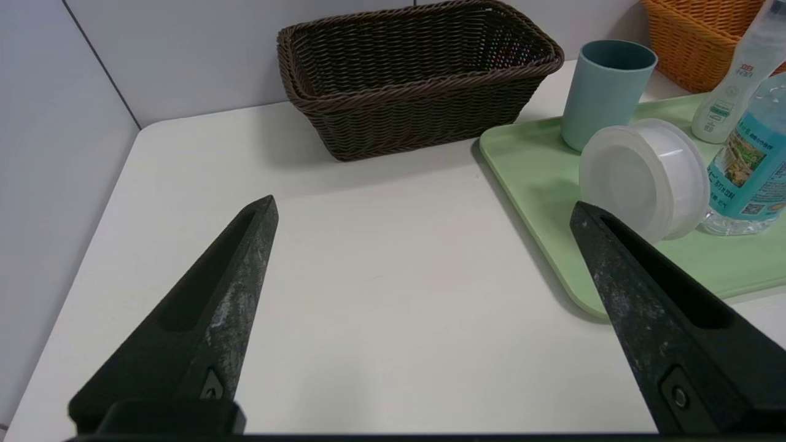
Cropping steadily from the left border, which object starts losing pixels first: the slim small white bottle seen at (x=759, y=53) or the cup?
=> The cup.
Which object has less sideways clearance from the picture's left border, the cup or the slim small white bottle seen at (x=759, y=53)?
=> The cup.
